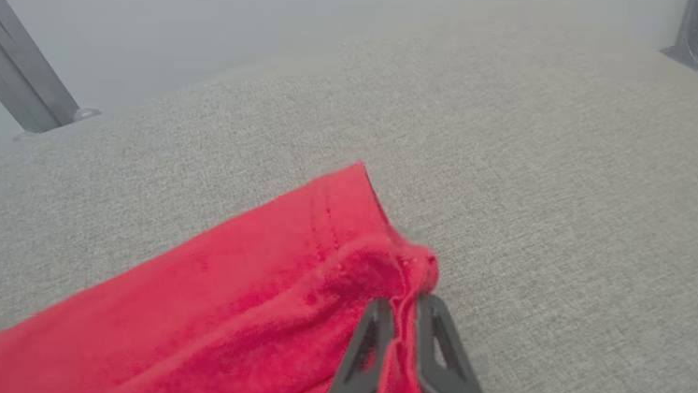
Please tell me the depth of point (68, 235) as seen from the camera.
0.207 m
Depth to point (153, 165), please.
0.238 m
Estimate the real-world distance between point (156, 50) and point (420, 196).
0.516 m
Find the distance between point (500, 288) and the camera.
0.146 m
Between point (622, 60) and point (156, 50), which is nearer the lens?
Point (622, 60)
Is it more than 0.55 m from the camera to point (489, 45)? True or false?
False
How far off is point (420, 196) from whoever took this picture?
0.187 m
I'm wondering how far point (500, 288) is from point (489, 45).
0.170 m
